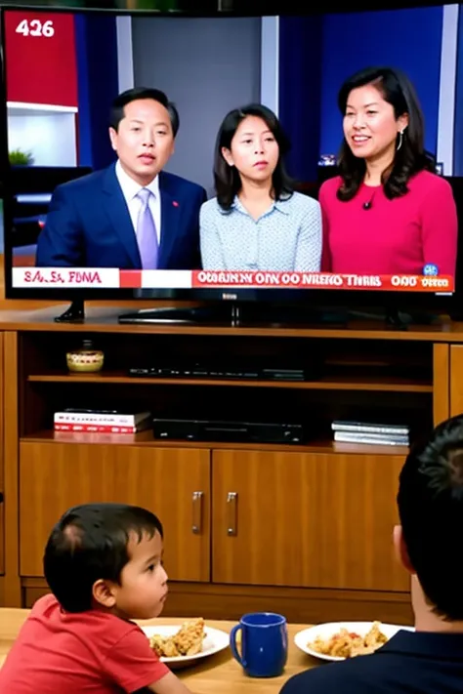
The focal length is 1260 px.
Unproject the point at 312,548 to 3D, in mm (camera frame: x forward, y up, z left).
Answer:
(3582, -574, -230)

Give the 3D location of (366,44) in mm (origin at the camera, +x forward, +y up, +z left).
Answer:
(3670, 884, -395)

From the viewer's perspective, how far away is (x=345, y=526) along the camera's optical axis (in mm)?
3562

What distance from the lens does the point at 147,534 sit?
204 centimetres

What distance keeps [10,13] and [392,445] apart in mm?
1717

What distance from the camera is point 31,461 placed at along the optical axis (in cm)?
371

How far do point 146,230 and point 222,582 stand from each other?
3.51ft

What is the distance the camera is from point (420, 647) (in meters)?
1.23

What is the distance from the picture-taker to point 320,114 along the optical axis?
145 inches

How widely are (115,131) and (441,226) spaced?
1017mm

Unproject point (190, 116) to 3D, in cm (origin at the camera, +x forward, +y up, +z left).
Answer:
(376, 69, 12)

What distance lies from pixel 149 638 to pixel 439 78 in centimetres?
207

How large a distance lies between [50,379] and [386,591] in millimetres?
1163

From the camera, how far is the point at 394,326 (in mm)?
3652

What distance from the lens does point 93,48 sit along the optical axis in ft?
12.4

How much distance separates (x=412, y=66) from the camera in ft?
11.9

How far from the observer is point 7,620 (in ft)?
7.60

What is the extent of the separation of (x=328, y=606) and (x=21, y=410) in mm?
1071
